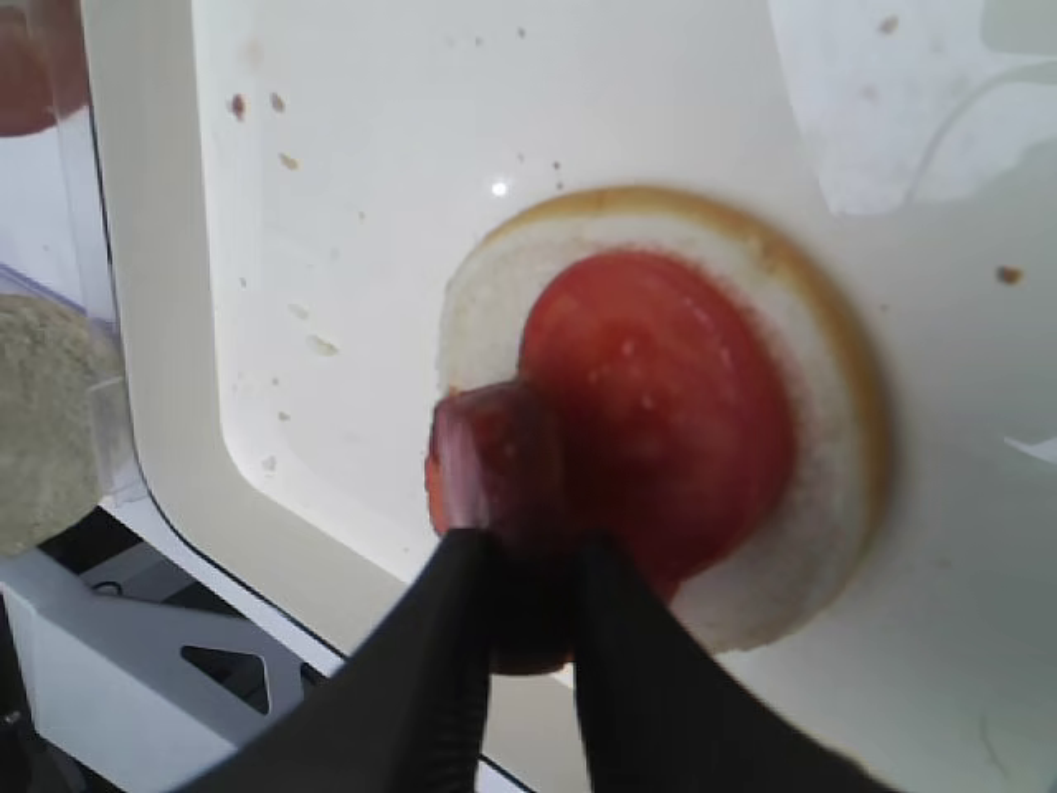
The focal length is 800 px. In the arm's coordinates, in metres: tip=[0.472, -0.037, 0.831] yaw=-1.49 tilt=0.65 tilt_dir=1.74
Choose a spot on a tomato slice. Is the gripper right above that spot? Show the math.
Tomato slice: pixel (659, 415)
Where the gripper would land: (531, 594)
Offset right in the picture ≈ 0.002 m
Offset up in the picture ≈ 0.017 m
Picture right, in the arm's axes = (cos(yaw), sin(yaw)) = (cos(-1.49), sin(-1.49)) = (0.081, -0.997)
Picture up, in the arm's axes = (-sin(yaw), cos(yaw)) = (0.997, 0.081)
Move = offset right × picture right + offset up × picture up = 0.002 × (0.081, -0.997) + 0.017 × (0.997, 0.081) = (0.017, -0.001) m
Target = tip + move = (0.472, -0.037) + (0.017, -0.001) = (0.489, -0.038) m
Length of the move = √(0.017² + (-0.001)²) = 0.017 m
Lined up (within 0.02 m)? 0.017 < 0.02, so yes
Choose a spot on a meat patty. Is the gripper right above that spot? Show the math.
Meat patty: pixel (497, 455)
Where the gripper would land: (531, 594)
Offset right in the picture ≈ -0.006 m
Offset up in the picture ≈ 0.022 m
Picture right, in the arm's axes = (cos(yaw), sin(yaw)) = (cos(-1.49), sin(-1.49)) = (0.081, -0.997)
Picture up, in the arm's axes = (-sin(yaw), cos(yaw)) = (0.997, 0.081)
Move = offset right × picture right + offset up × picture up = -0.006 × (0.081, -0.997) + 0.022 × (0.997, 0.081) = (0.021, 0.008) m
Target = tip + move = (0.472, -0.037) + (0.021, 0.008) = (0.493, -0.029) m
Length of the move = √(0.021² + 0.008²) = 0.022 m
Lined up (within 0.02 m)? 0.022 ≥ 0.02, so no
